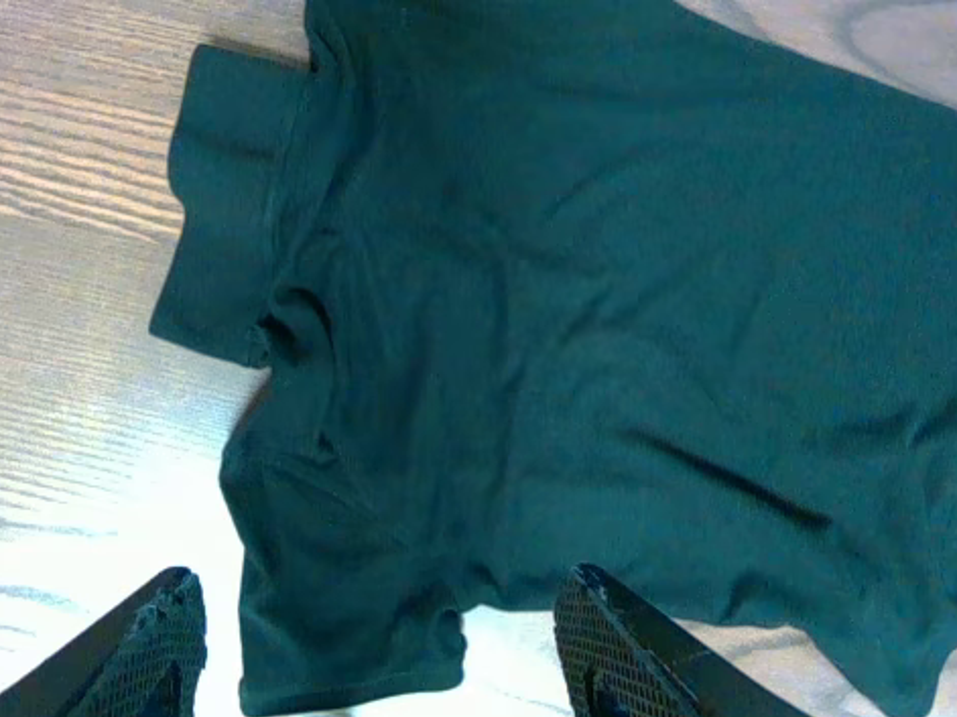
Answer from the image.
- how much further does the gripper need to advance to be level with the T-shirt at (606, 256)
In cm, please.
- approx. 36.3 centimetres
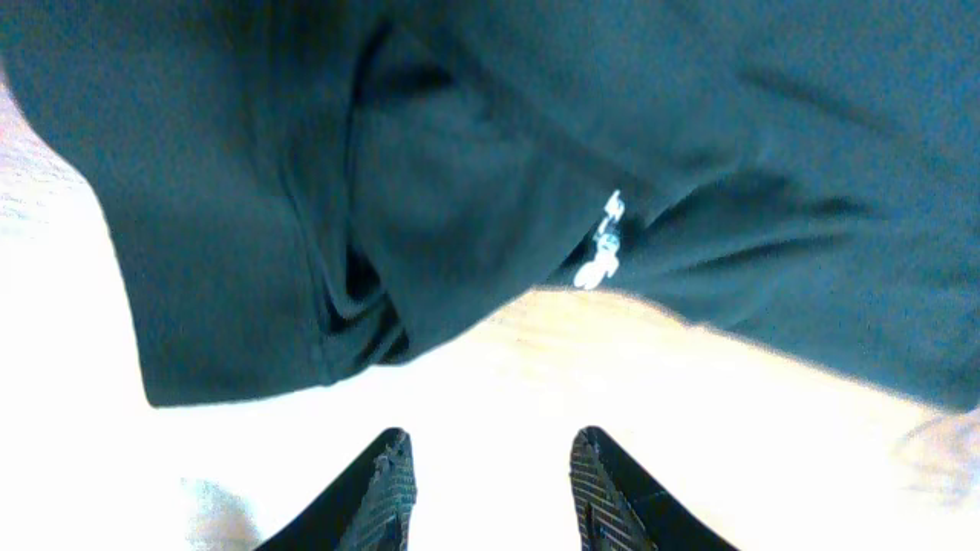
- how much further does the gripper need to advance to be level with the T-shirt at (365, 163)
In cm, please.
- approx. 11.1 centimetres
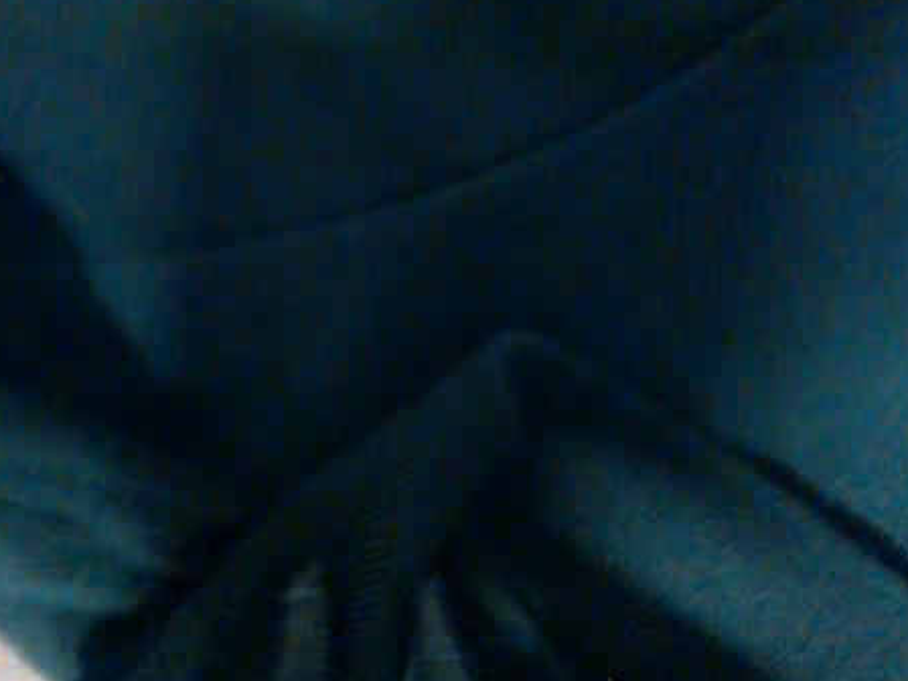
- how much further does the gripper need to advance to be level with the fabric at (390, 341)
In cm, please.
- approx. 1.6 centimetres
